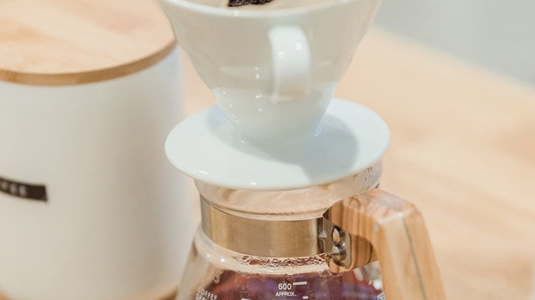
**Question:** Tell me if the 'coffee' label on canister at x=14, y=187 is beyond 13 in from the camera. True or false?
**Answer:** True

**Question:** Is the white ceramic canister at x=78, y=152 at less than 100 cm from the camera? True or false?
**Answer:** True

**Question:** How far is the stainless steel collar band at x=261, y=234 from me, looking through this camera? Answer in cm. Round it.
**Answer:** 71 cm

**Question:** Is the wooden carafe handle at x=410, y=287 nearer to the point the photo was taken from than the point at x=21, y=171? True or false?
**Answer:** True

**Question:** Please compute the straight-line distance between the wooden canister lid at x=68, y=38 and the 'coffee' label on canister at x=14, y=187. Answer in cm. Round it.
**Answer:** 8 cm

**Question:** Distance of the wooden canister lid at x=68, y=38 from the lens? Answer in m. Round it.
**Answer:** 0.80 m

